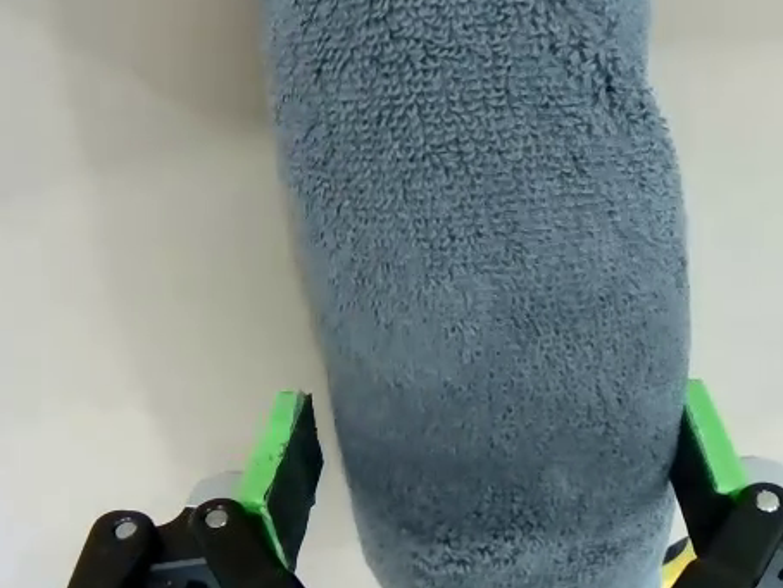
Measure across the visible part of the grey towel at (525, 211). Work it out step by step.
Actual span ≈ 6.8 cm
Edge pixels: (299, 239), (681, 193)
Apparent span = √((681 − 299)² + (239 − 193)²) = 385 px
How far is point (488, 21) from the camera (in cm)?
9.3
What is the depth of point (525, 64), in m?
0.095
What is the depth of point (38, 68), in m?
0.121
